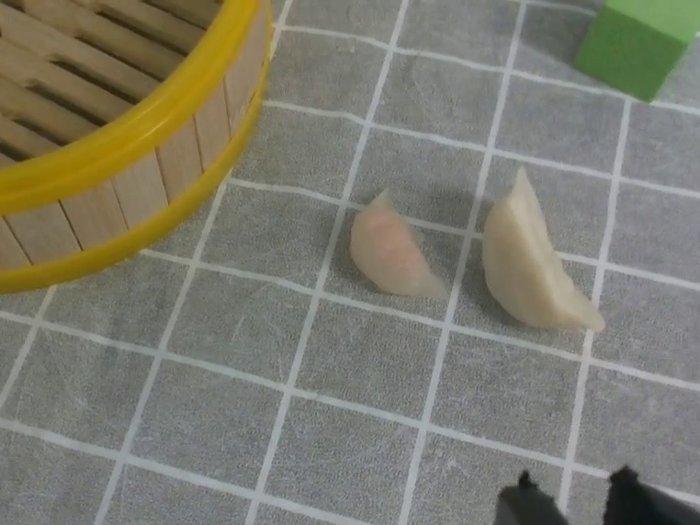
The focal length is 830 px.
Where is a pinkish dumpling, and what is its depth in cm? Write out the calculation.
Position in the image: (389, 258)
Edges: (362, 212), (413, 296)
Apparent size = √((413 − 362)² + (296 − 212)²) = 98 px
Actual size ≈ 3.6 cm
Distance from the camera = focal length × actual size / apparent size = 830 × 3.6 / 98 = 30.5 cm
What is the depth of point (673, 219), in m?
0.32
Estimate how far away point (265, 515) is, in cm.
28.1
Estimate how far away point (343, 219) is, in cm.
32.4
